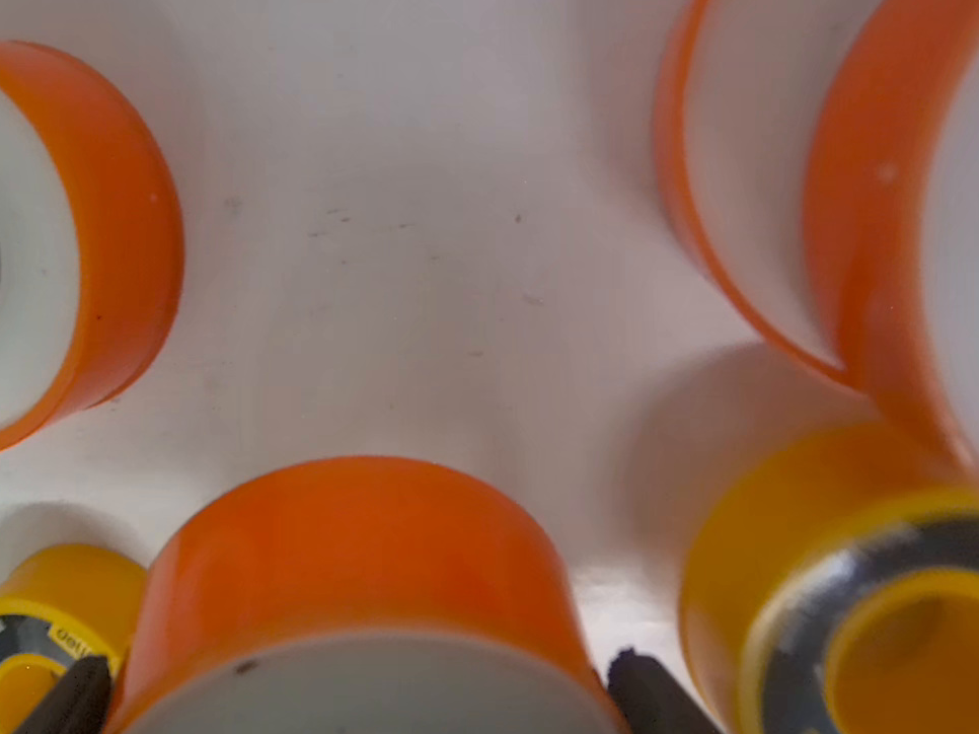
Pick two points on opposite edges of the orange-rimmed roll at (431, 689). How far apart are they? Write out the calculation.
True size ≈ 5.0 cm
Edges: (119, 689), (602, 689)
Size in pixels = 602 − 119 = 483 px
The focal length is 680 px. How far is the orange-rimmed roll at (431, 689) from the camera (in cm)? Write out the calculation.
Depth = focal length × true size ÷ size in pixels = 680 × 5.0 ÷ 483 = 7.0 cm
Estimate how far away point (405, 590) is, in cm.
6.8
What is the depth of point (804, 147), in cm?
8.4
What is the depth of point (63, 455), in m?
0.15
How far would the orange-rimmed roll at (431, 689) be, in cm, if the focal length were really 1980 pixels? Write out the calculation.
Depth = focal length × true size ÷ size in pixels = 1980 × 5.0 ÷ 483 = 20.5 cm
